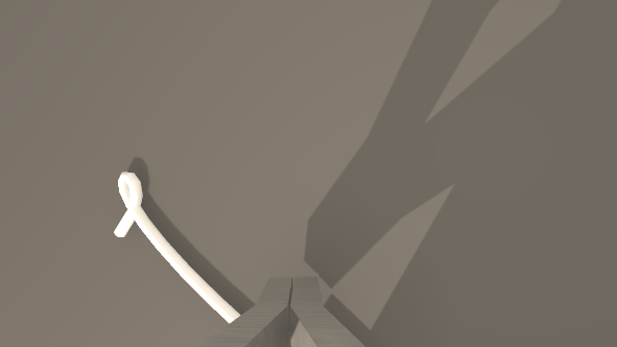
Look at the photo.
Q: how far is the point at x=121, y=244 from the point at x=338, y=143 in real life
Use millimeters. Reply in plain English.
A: The Euclidean distance from the point at x=338, y=143 to the point at x=121, y=244 measures 110 millimeters.
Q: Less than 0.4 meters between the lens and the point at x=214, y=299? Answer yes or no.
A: yes
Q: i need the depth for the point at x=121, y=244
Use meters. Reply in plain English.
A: Relative to the camera, the point at x=121, y=244 sits at a depth of 0.186 meters.
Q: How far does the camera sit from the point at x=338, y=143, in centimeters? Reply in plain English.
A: The distance from the camera to the point at x=338, y=143 is 14.4 centimeters.
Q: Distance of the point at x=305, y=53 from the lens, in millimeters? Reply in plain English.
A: The camera is separated from the point at x=305, y=53 by 147 millimeters.
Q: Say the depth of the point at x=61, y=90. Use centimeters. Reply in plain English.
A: The range from the camera to the point at x=61, y=90 is 19.6 centimeters.
